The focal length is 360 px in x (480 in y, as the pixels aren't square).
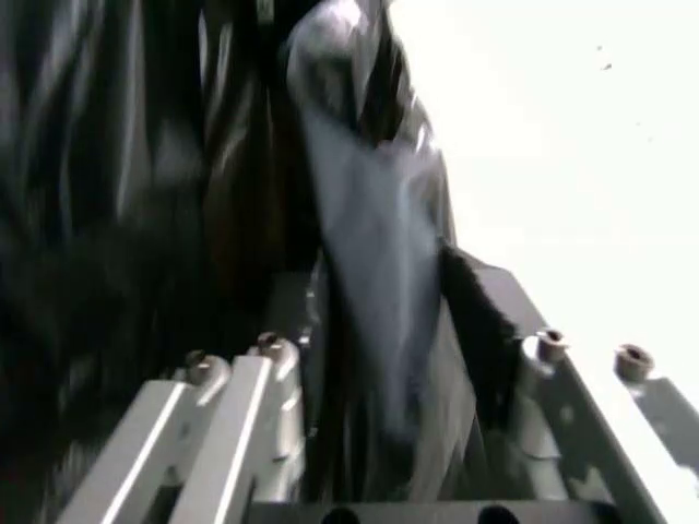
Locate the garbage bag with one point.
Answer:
(130,198)

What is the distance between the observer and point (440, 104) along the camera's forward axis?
1.663 ft
